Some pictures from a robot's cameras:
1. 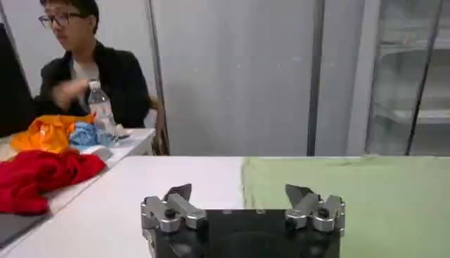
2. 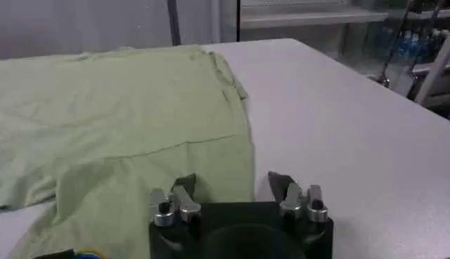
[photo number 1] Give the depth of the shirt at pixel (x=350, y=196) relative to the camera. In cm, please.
48.1 cm
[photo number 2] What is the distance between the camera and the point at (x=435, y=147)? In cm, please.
23.9 cm
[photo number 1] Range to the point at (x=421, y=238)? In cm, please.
36.9 cm
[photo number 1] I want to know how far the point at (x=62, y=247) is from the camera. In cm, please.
38.5 cm
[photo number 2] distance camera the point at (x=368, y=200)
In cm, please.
19.1 cm
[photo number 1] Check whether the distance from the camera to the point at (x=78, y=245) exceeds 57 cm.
No
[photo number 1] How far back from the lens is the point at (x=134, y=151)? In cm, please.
81.3 cm
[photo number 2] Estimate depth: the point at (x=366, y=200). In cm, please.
19.1 cm
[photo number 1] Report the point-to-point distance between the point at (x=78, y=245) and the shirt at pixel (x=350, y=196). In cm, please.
52.3 cm
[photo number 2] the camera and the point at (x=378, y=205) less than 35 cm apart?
Yes
